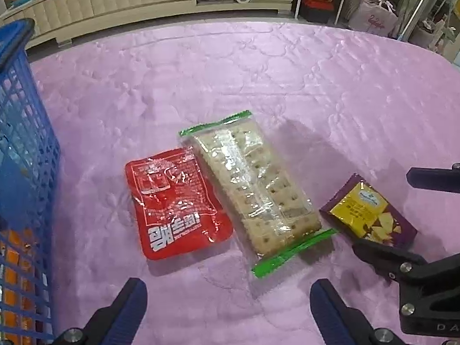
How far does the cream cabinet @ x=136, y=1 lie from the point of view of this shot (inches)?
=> 40.1 inches or so.
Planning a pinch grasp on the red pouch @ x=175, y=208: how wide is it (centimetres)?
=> Close to 5.5 centimetres.
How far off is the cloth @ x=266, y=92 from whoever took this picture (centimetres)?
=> I'd say 24.7 centimetres.
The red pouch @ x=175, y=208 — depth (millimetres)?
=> Roughly 174 millimetres.
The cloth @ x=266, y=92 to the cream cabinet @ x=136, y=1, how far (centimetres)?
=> 134.6 centimetres
